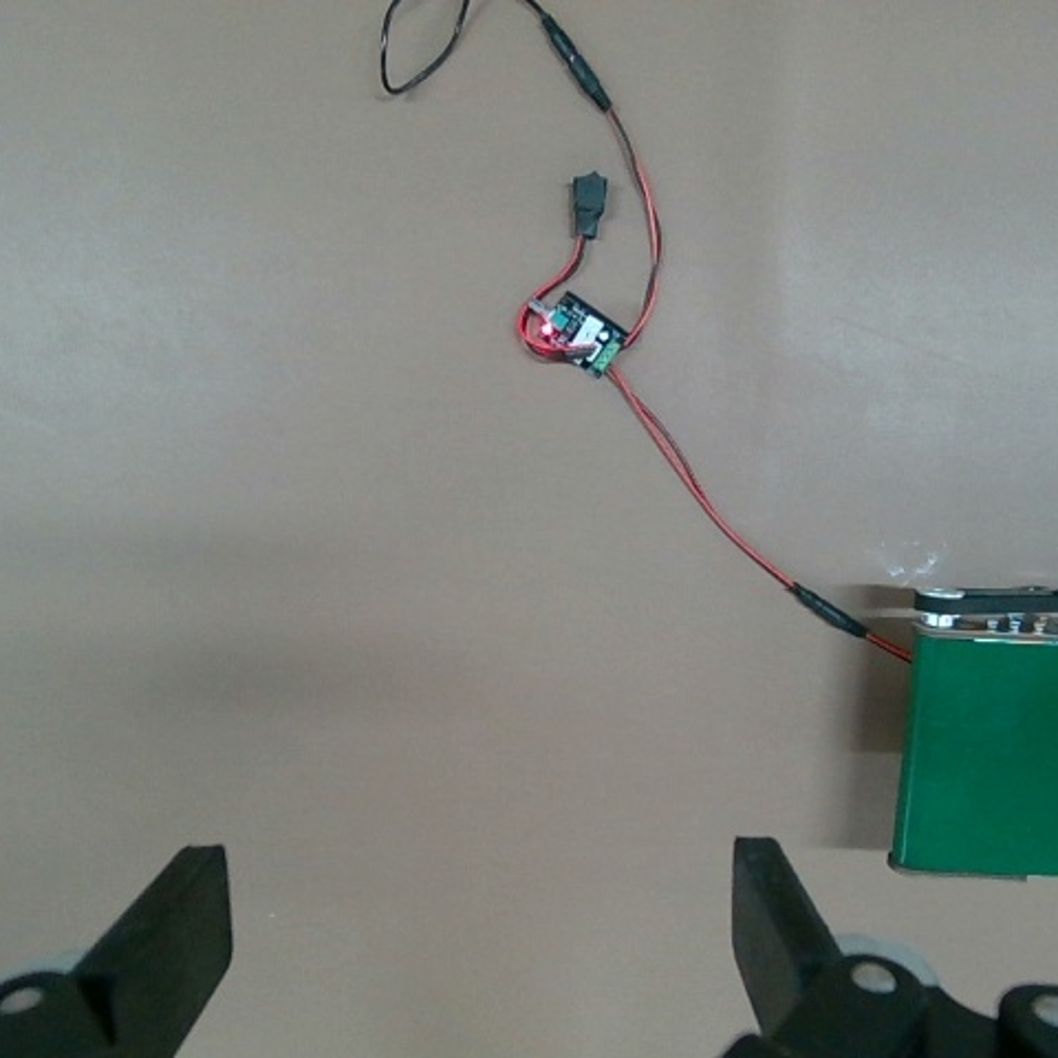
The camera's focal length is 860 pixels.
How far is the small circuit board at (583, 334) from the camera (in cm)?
54.4
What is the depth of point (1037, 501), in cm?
56.7
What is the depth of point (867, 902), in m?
0.605
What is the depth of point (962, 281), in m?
0.548
